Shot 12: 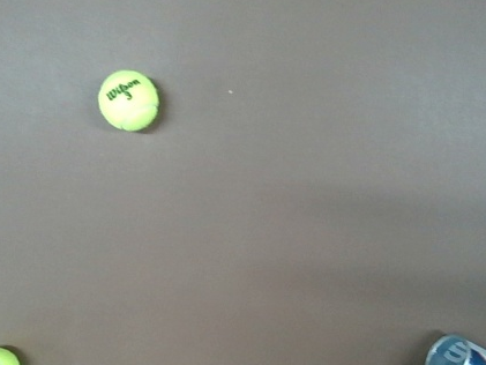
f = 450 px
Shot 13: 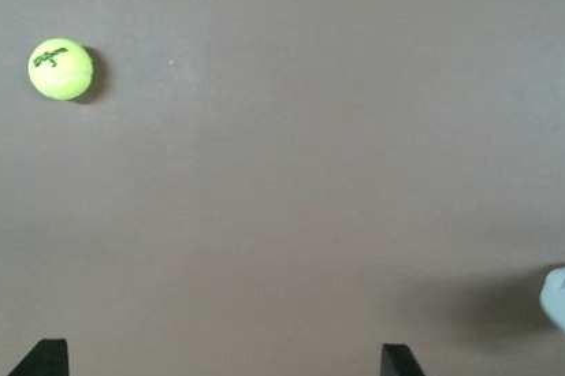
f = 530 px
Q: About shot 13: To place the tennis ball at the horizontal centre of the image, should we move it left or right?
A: right
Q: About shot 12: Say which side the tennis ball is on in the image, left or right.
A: left
